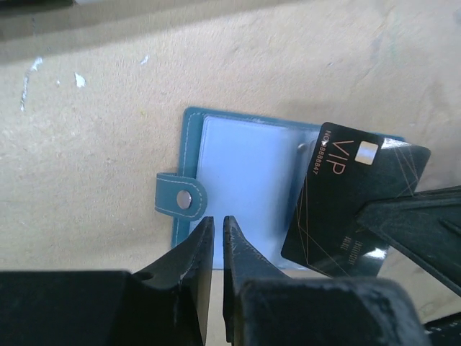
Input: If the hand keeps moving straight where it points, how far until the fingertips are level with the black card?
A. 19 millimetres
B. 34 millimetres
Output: A
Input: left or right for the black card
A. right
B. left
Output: A
